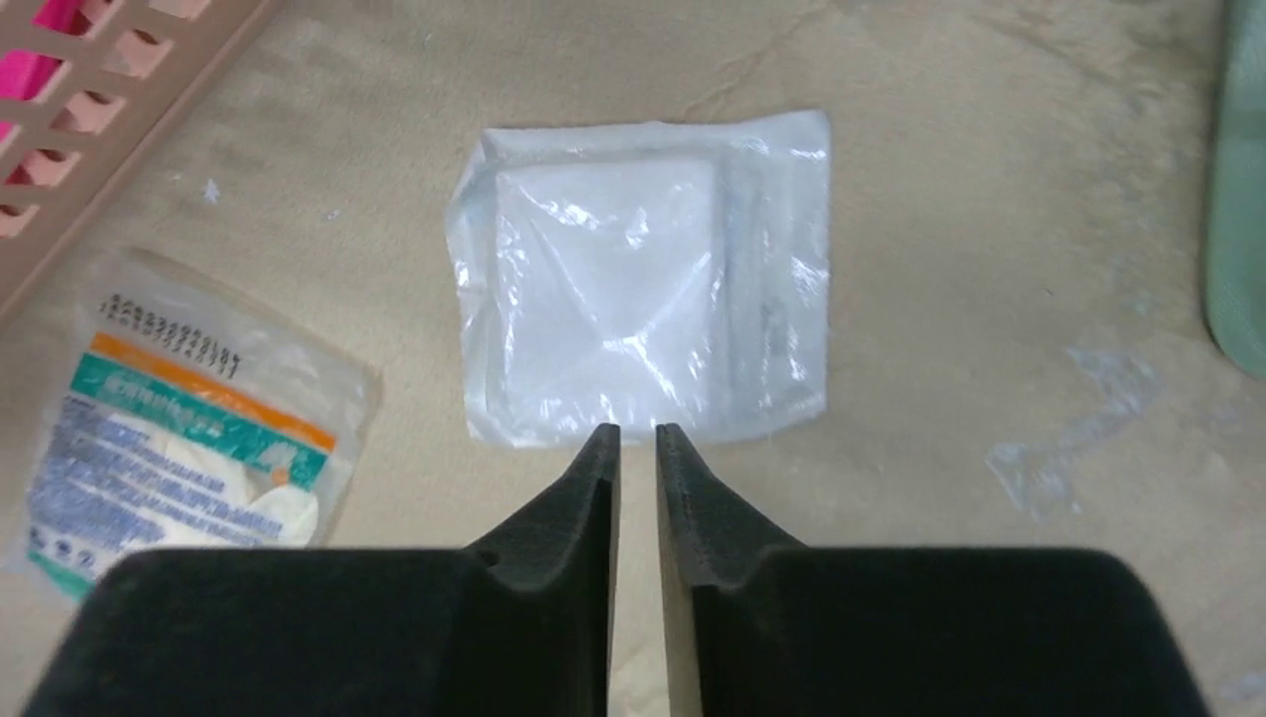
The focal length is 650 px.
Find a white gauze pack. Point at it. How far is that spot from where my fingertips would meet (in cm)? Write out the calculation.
Where the fingertips would meet: pixel (638, 435), depth ≈ 15.0 cm
White gauze pack: pixel (639, 242), depth ≈ 17.8 cm
Forward = object depth - fingertip depth = 17.8 - 15.0 = 2.8 cm
Right of the fingertips ≈ 0.0 cm
Down from the fingertips ≈ -5.0 cm
Straight-line distance = √(forward² + right² + down²) = √(2.8² + 0.0² + (-5.0)²) = 5.7 cm
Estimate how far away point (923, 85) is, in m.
0.178
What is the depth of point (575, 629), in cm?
7.7
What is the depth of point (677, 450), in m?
0.124
